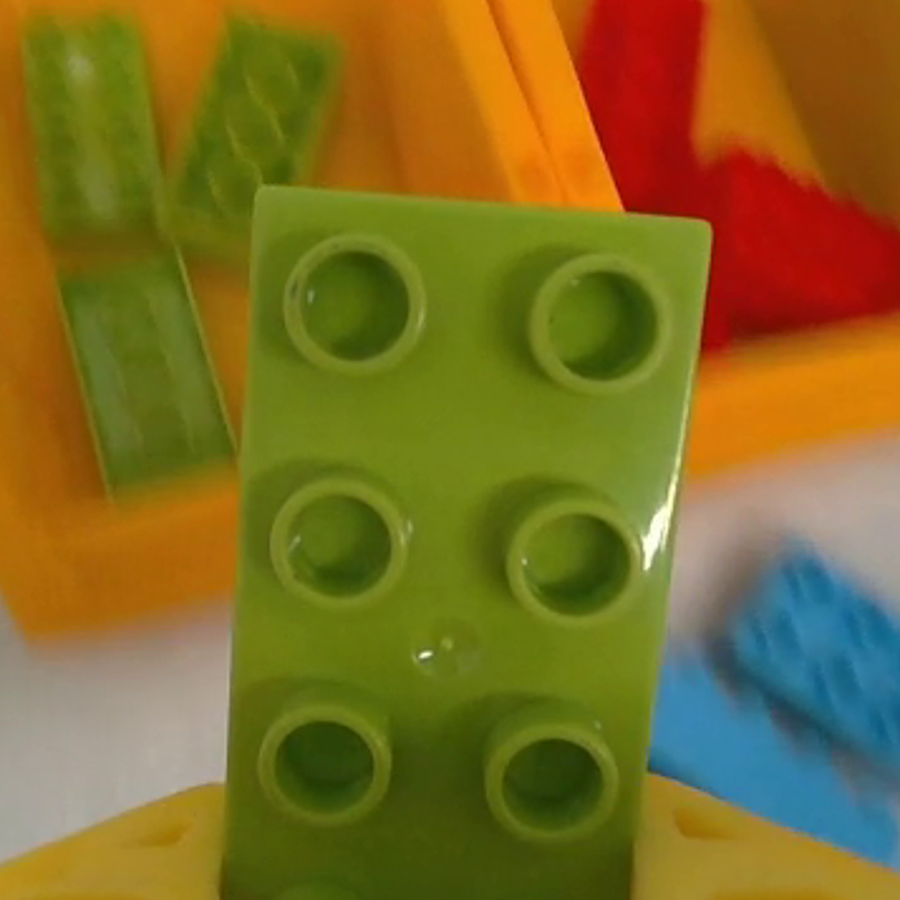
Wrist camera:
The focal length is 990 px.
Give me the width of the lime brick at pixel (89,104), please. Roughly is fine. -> The breadth of the lime brick at pixel (89,104) is about 3 cm.
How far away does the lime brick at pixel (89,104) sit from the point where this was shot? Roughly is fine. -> In camera coordinates, the lime brick at pixel (89,104) has a depth of 26 cm.
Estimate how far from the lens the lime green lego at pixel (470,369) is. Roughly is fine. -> The camera sees the lime green lego at pixel (470,369) at a depth of 7 cm.
